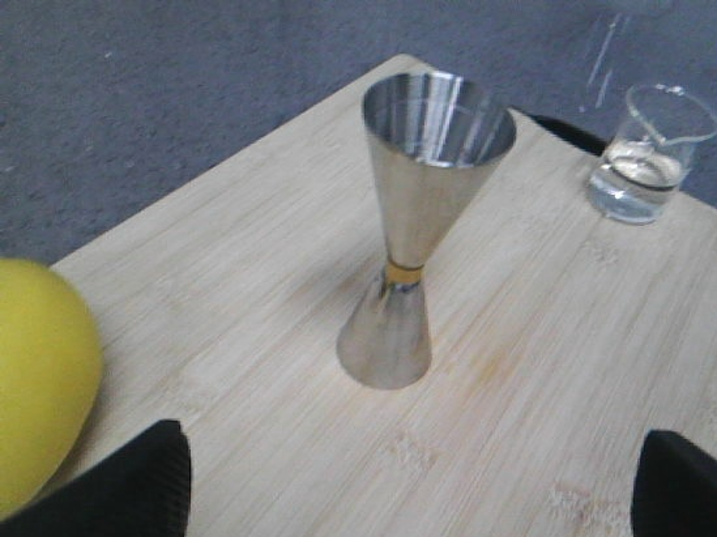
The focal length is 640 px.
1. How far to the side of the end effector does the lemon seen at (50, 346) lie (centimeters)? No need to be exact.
That's 11 centimeters to the left.
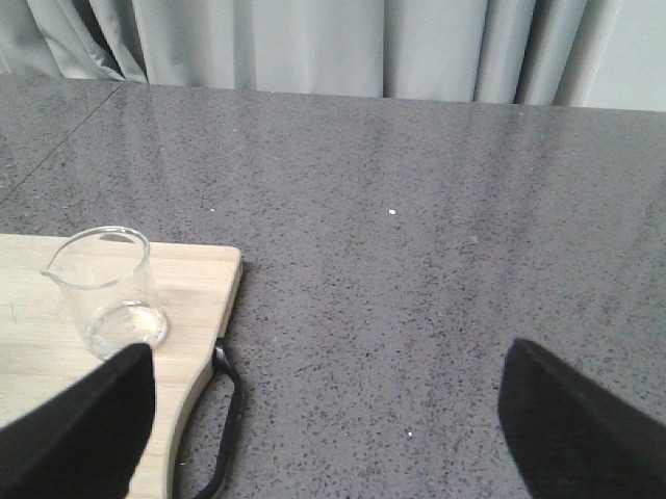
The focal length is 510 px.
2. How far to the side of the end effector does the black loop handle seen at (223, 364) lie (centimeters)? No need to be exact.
That's 6 centimeters to the left.
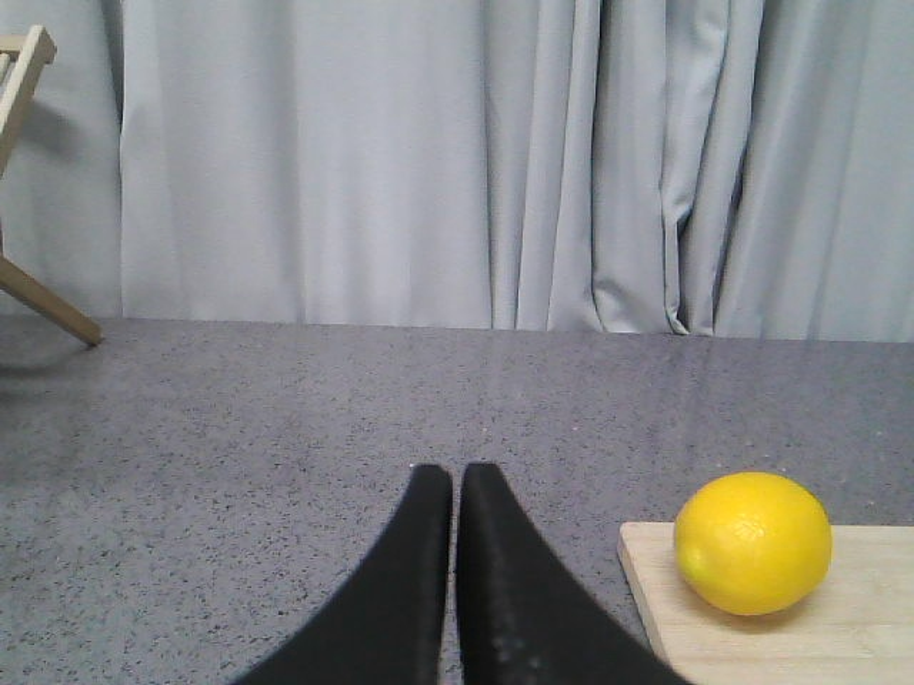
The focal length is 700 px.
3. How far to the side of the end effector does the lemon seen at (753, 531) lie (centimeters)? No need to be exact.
That's 14 centimeters to the right.
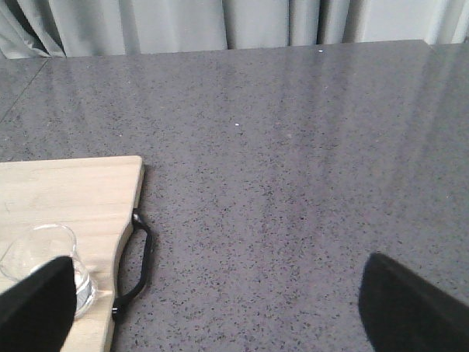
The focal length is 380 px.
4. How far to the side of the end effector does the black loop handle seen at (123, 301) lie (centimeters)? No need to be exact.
That's 8 centimeters to the left.
